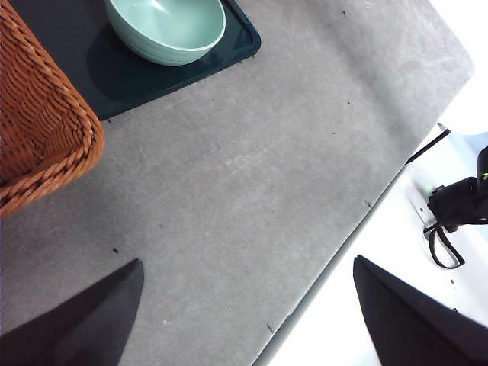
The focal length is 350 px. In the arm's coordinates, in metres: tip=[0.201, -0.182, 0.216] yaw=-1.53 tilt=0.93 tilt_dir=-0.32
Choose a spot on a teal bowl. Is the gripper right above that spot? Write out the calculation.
Teal bowl: at (170, 32)
Where the gripper would land: (148, 325)
Error right in the picture ≈ -0.020 m (as if seen from straight overhead; perspective puts the point's pixel right of the landing spot)
Error up in the picture ≈ 0.306 m
Picture right, in the arm's axes = (cos(yaw), sin(yaw)) = (cos(-1.53), sin(-1.53)) = (0.041, -0.999)
Picture up, in the arm's axes = (-sin(yaw), cos(yaw)) = (0.999, 0.041)
Move = error right * picture right + error up * picture up = -0.020 * (0.041, -0.999) + 0.306 * (0.999, 0.041) = (0.305, 0.033) m
Target = tip + move = (0.201, -0.182) + (0.305, 0.033) = (0.506, -0.149) m
Distance to move = sqrt(0.305^2 + 0.033^2) = 0.307 m
Lined up (within 0.02 m)? 0.307 >= 0.02, so no
